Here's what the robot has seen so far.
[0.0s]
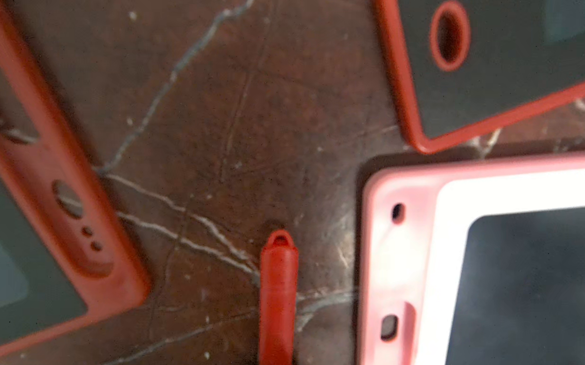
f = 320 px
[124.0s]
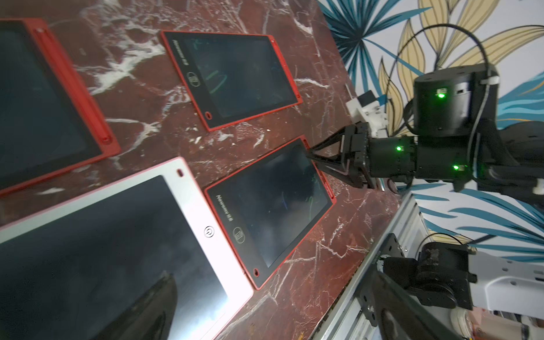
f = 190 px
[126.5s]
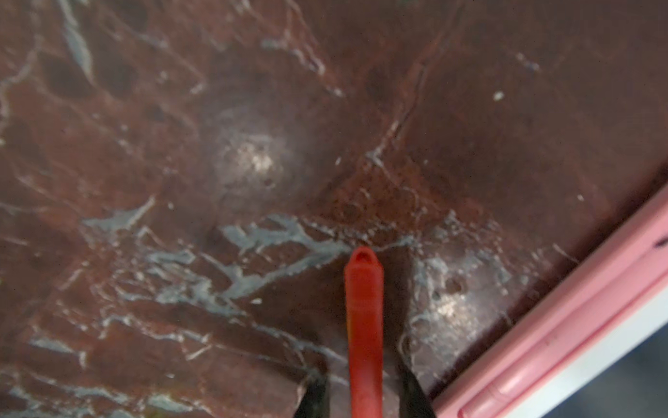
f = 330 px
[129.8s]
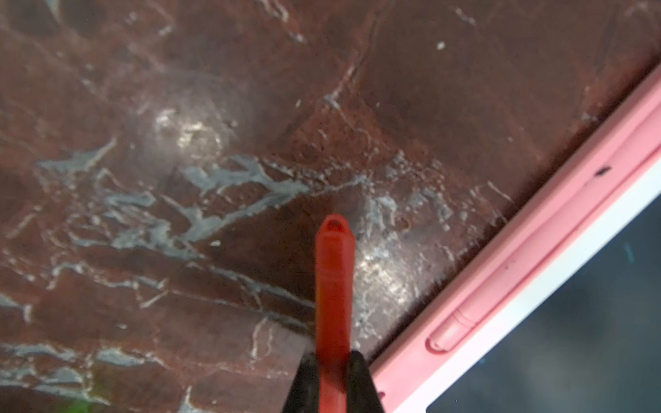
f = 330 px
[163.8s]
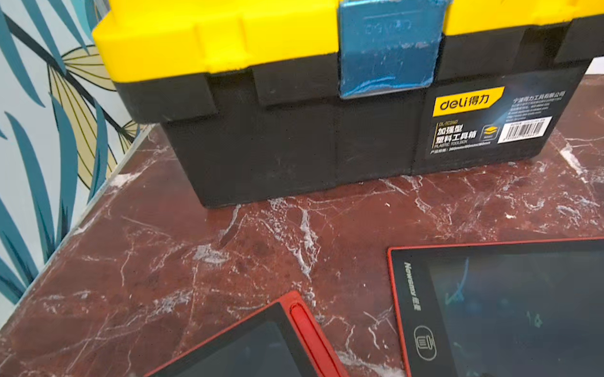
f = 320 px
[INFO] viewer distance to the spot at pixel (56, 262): 285mm
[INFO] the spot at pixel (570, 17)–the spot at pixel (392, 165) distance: 148mm
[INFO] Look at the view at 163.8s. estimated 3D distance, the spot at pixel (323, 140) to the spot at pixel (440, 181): 124mm
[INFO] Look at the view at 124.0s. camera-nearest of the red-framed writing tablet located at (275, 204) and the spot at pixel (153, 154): the spot at pixel (153, 154)
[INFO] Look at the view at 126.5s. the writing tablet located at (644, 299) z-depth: 72mm
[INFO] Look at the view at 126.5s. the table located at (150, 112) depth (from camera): 71mm
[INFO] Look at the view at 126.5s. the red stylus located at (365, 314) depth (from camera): 80mm
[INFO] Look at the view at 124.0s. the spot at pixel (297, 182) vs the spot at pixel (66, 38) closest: the spot at pixel (66, 38)
